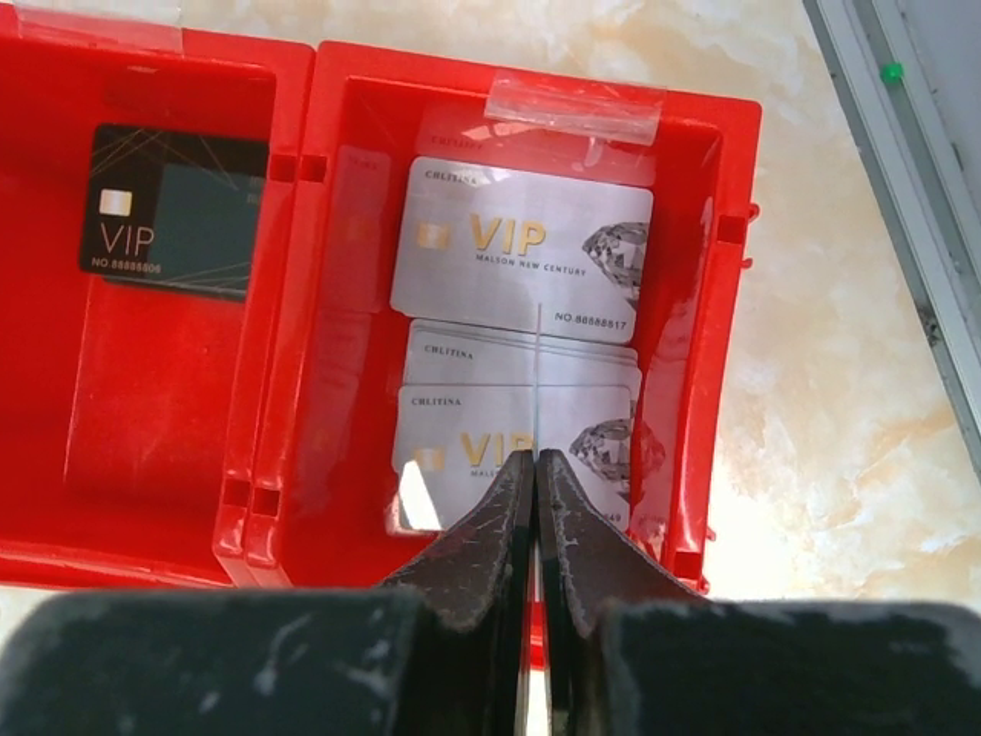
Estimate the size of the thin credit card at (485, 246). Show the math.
Actual size ≈ 8.6 cm
Opposite edges: (400, 234), (642, 269)
Size in pixels = √((642 − 400)² + (269 − 234)²) = 245 px
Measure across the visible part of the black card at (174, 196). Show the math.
Actual size ≈ 5.5 cm
Opposite edges: (163, 288), (182, 134)
Size in pixels = √((182 − 163)² + (288 − 134)²) = 155 px
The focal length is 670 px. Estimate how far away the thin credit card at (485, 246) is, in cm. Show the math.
Depth = focal length × actual size / size in pixels = 670 × 8.6 / 245 = 23.5 cm
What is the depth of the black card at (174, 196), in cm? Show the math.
Depth = focal length × actual size / size in pixels = 670 × 5.5 / 155 = 23.8 cm
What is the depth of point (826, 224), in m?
0.251
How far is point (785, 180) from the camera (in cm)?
25.2
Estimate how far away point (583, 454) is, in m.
0.243
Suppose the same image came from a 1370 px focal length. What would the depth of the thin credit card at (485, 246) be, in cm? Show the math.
Depth = focal length × actual size / size in pixels = 1370 × 8.6 / 245 = 48.1 cm
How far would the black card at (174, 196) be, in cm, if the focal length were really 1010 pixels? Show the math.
Depth = focal length × actual size / size in pixels = 1010 × 5.5 / 155 = 35.8 cm
